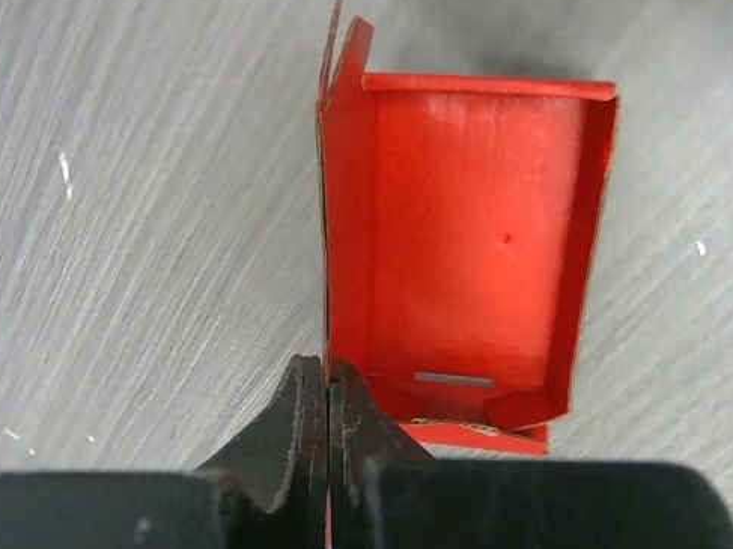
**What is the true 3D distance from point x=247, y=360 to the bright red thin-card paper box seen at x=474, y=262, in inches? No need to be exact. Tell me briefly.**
~5 inches

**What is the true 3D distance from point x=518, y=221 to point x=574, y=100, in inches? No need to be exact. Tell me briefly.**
~2 inches

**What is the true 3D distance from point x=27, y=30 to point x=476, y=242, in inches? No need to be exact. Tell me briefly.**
~9 inches

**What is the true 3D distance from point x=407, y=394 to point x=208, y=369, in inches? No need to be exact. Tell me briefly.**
~5 inches

